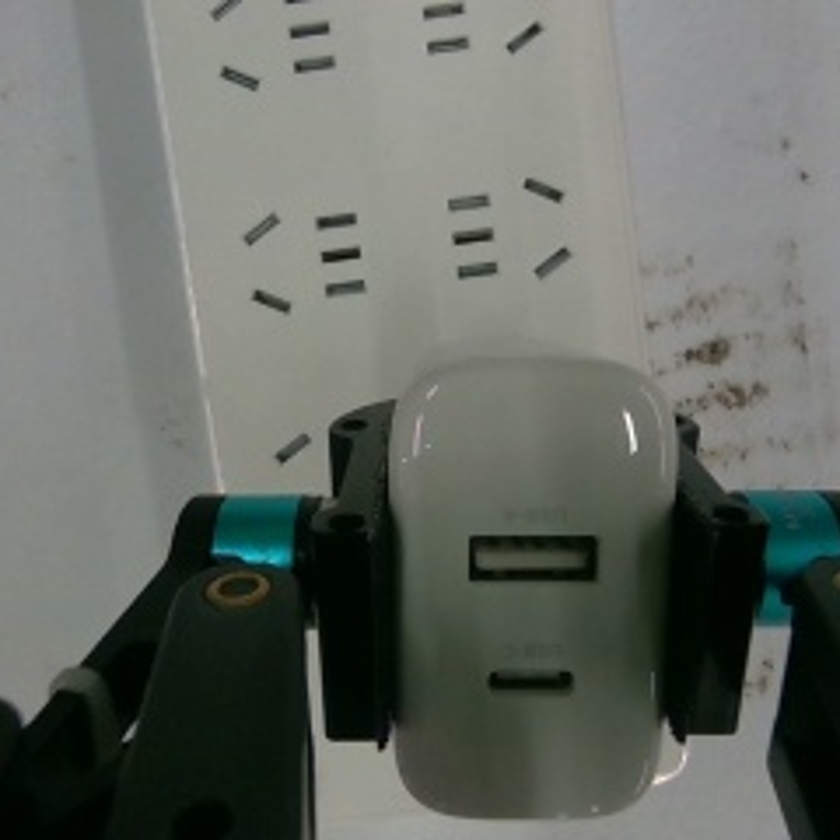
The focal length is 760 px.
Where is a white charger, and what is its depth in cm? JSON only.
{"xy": [533, 428], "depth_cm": 8.2}
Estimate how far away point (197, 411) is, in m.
0.174
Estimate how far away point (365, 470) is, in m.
0.089
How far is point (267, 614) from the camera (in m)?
0.067
